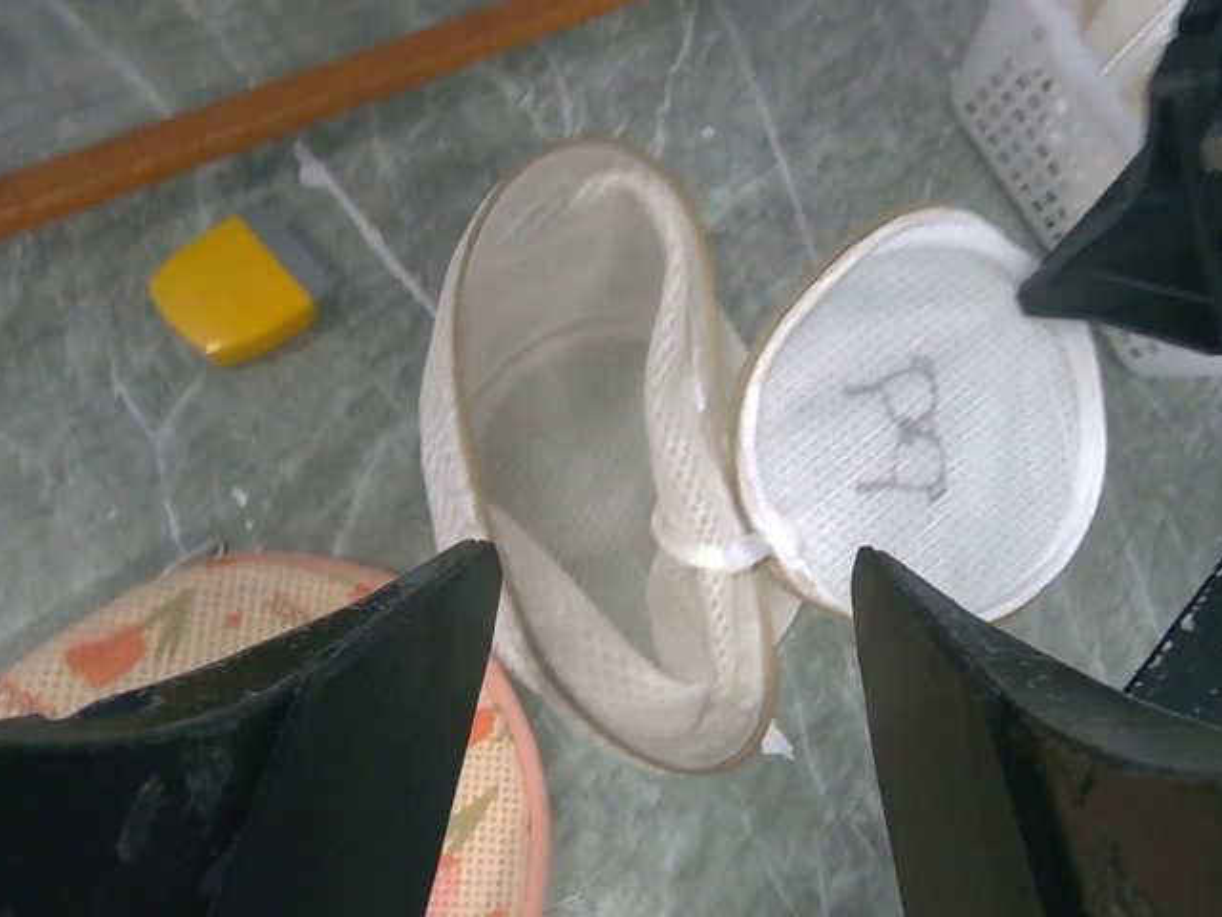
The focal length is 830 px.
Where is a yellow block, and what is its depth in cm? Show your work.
Pixel: (235, 304)
Endpoints: (187, 339), (276, 257)
Span in pixels = sqrt((276 - 187)**2 + (339 - 257)**2) = 121 px
Actual span ~ 4.2 cm
Depth = focal length * actual span / span in pixels = 830 * 4.2 / 121 = 28.8 cm
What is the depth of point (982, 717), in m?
0.080
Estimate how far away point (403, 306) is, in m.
0.335
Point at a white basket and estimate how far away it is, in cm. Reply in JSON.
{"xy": [1051, 85], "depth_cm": 37.0}
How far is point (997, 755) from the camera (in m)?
0.076
